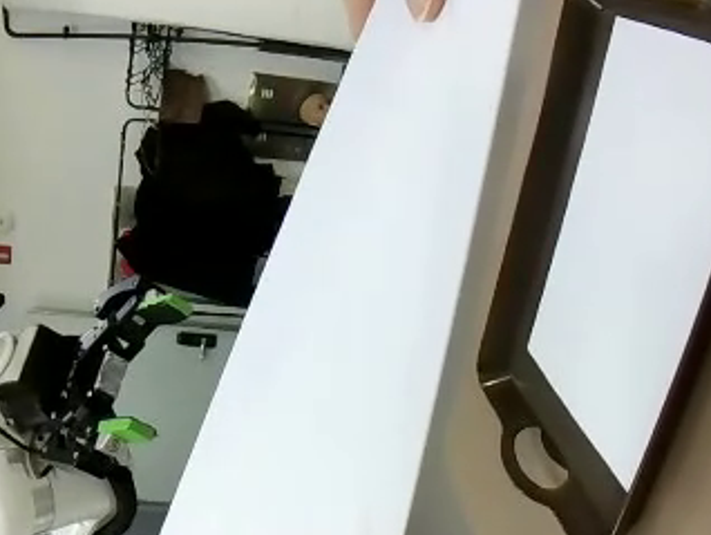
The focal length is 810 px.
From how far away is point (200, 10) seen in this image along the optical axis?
370.7 centimetres

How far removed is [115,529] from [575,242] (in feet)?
1.69

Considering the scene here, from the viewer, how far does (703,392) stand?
46.5cm

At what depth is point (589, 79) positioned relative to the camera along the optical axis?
0.64m

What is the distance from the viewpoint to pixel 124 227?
4305 millimetres

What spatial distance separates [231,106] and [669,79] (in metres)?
3.78

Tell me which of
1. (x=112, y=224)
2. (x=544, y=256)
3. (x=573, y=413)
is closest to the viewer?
(x=573, y=413)

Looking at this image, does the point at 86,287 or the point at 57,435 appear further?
the point at 86,287

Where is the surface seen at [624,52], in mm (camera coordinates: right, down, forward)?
(206, -167, 584)

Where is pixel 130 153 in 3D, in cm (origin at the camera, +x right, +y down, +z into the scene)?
(-118.5, -62.1, 417.0)

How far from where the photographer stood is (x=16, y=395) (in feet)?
1.88

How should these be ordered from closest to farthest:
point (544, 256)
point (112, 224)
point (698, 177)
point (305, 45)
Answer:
point (698, 177) → point (544, 256) → point (305, 45) → point (112, 224)

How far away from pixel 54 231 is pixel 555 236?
4049mm

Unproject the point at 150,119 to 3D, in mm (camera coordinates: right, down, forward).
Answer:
(-1060, -786, 4106)

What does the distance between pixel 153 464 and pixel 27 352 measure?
4507mm

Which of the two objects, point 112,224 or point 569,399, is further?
point 112,224

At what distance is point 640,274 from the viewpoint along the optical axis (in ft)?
1.77

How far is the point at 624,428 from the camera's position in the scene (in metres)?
0.54

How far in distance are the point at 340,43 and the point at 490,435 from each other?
329.0cm

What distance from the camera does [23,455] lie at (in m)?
0.64

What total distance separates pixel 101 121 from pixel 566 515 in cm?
394.5

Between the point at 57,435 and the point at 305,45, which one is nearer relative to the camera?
the point at 57,435

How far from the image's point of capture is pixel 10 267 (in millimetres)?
4326
